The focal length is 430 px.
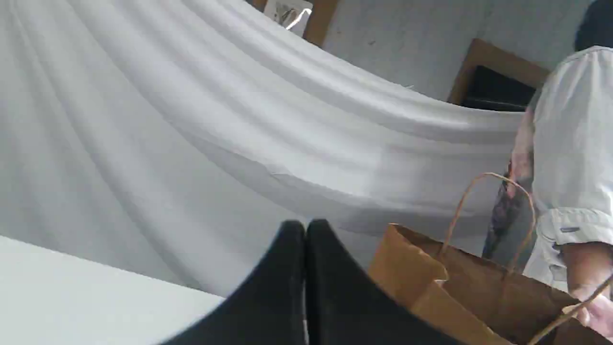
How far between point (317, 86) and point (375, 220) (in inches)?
15.84

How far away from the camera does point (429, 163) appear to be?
3.806 ft

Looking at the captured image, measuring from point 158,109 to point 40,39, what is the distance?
28.7 centimetres

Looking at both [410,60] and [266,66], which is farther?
[410,60]

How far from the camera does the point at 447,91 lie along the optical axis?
2.664 m

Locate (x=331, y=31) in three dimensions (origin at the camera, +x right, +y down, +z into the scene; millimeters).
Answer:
(194, -743, 2778)

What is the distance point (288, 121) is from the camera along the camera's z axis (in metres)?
1.094

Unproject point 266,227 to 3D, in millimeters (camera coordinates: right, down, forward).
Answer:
(-93, 217, 1162)

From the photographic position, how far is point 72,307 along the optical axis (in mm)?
558

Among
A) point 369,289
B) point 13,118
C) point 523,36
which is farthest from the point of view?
point 523,36

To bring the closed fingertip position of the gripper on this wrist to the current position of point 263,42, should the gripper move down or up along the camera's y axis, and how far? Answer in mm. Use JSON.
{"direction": "up", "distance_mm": 287}

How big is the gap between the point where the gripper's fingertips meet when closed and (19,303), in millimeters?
556

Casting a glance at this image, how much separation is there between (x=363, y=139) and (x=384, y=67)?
170.6cm

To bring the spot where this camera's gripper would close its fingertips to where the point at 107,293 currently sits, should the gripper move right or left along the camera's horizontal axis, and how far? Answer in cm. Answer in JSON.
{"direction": "left", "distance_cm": 27.5}

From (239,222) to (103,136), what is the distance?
397 millimetres

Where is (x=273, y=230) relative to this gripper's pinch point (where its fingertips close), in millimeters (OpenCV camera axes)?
(-77, 196, 1045)

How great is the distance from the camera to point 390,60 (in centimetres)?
270.9

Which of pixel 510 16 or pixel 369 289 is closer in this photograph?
pixel 369 289

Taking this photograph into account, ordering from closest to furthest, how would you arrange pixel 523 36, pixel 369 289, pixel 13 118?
1. pixel 369 289
2. pixel 13 118
3. pixel 523 36

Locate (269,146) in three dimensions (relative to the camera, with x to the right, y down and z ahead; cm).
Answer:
(-8.2, -0.1, 110.7)

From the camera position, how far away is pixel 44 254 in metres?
0.653

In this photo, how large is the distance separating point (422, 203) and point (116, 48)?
858mm

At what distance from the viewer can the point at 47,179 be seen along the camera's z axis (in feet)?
3.314

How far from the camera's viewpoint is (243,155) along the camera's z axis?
3.597ft

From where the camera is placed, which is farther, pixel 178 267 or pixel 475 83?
pixel 475 83

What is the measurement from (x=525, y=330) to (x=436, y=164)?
731 mm

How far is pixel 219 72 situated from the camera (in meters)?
1.065
